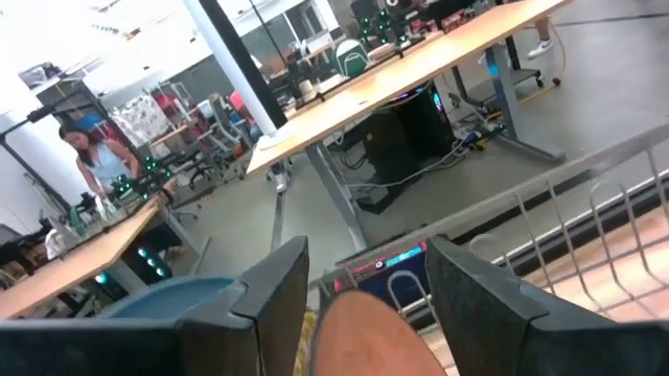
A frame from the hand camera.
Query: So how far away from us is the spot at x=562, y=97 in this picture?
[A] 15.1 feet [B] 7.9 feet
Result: [B] 7.9 feet
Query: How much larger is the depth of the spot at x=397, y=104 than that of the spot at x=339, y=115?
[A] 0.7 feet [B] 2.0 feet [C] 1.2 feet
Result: [B] 2.0 feet
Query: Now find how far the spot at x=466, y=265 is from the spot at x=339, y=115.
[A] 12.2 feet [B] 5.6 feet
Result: [B] 5.6 feet
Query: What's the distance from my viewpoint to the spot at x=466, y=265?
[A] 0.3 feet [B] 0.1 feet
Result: [A] 0.3 feet
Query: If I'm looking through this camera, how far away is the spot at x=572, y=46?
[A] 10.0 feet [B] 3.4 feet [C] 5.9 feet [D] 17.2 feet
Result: [A] 10.0 feet
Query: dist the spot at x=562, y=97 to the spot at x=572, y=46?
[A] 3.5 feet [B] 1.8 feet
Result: [A] 3.5 feet
